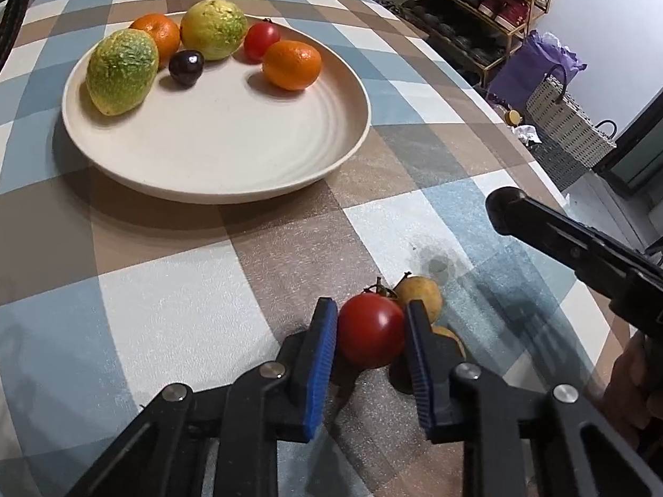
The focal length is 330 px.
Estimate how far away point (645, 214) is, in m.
2.773
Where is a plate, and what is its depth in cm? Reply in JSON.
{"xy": [233, 138], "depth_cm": 21.2}
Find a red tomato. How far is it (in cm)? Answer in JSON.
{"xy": [371, 331], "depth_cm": 13.6}
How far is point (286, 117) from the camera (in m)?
0.247
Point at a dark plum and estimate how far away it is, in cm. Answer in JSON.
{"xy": [186, 64], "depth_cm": 20.0}
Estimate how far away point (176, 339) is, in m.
0.130
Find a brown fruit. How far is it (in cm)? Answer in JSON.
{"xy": [409, 289], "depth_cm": 17.7}
